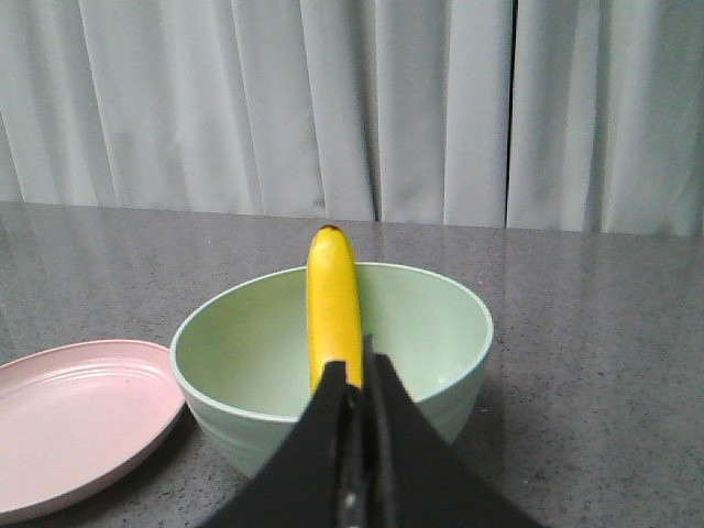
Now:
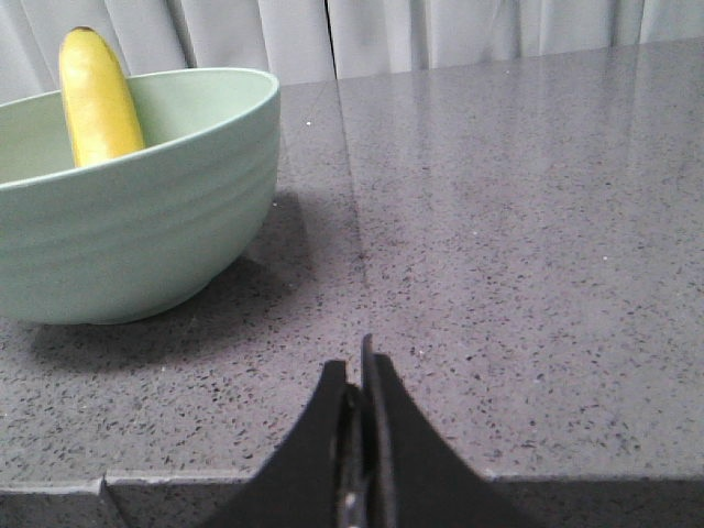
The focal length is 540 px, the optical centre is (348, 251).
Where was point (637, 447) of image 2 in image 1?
out of view
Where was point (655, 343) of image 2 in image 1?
out of view
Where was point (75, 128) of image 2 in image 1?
[315, 311]
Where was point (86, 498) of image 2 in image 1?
out of view
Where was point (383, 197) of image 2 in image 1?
[557, 401]
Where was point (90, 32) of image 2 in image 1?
[338, 232]
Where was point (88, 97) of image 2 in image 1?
[329, 288]
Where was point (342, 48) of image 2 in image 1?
[516, 202]
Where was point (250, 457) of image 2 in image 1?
out of view
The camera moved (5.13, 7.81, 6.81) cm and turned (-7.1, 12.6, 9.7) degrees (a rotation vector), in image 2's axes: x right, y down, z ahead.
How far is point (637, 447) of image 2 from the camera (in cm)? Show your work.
In image 1: out of view, so can't triangulate
Depth ≈ 18.1 cm
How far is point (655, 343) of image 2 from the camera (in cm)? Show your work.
In image 1: out of view, so can't triangulate
Depth ≈ 22.2 cm
